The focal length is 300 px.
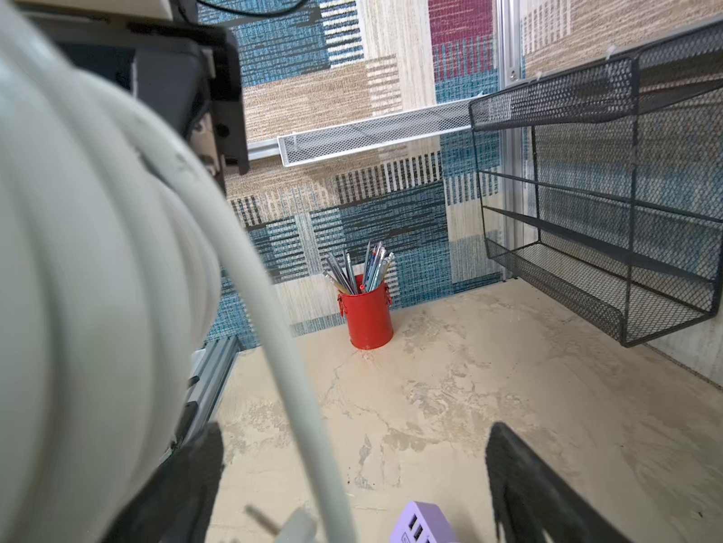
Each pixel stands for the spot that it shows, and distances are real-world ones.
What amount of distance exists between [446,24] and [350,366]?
0.66 m

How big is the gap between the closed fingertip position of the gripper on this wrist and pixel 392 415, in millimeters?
395

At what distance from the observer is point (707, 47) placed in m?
0.31

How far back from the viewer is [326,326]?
2.646ft

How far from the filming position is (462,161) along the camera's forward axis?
707mm

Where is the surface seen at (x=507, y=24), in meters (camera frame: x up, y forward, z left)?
(0.461, 0.612, -0.292)

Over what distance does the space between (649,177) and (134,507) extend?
0.61m

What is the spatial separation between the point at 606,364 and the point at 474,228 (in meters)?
0.39

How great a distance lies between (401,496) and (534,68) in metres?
0.71

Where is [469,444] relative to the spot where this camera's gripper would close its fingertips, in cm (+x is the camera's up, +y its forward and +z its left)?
(-15.5, 29.7, -13.8)

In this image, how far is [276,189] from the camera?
26.68 inches

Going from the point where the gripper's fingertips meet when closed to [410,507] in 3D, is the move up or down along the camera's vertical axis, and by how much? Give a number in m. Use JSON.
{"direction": "down", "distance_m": 0.155}

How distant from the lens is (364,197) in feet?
2.32

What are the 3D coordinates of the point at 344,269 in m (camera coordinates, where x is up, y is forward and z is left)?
(0.005, 0.650, 0.037)

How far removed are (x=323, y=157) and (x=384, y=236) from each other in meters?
0.23

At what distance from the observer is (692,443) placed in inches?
13.46

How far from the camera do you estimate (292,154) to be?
2.021 ft

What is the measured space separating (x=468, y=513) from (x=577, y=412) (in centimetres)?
19.5

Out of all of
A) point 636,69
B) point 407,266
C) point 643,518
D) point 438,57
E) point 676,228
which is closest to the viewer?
point 636,69

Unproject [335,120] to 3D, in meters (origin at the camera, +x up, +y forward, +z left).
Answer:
(0.299, 0.644, 0.056)

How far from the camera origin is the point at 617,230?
493 mm

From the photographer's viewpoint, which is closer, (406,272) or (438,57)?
(438,57)

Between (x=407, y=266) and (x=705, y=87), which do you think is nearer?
(x=705, y=87)

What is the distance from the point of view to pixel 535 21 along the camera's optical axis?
22.15 inches

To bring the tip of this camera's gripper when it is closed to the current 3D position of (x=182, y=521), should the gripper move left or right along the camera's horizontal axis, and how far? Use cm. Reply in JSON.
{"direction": "left", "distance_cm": 4.4}

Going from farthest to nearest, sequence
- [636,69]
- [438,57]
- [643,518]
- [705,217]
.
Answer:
[438,57] → [705,217] → [643,518] → [636,69]
